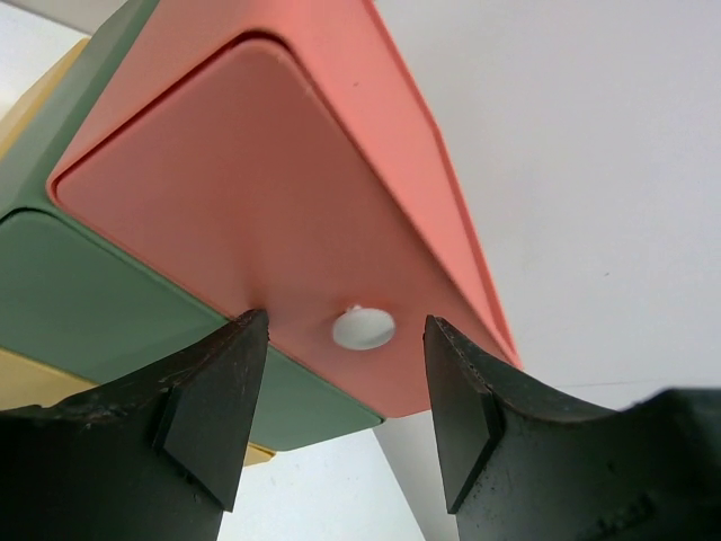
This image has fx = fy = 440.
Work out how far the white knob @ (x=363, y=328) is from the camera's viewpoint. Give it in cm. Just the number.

15.3

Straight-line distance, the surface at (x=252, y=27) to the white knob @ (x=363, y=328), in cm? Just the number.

9.8

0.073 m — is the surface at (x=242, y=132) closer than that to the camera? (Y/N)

N

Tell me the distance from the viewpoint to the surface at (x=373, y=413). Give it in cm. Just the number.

22.0

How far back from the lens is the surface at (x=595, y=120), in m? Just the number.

0.447

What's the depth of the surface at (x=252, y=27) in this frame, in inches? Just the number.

3.3

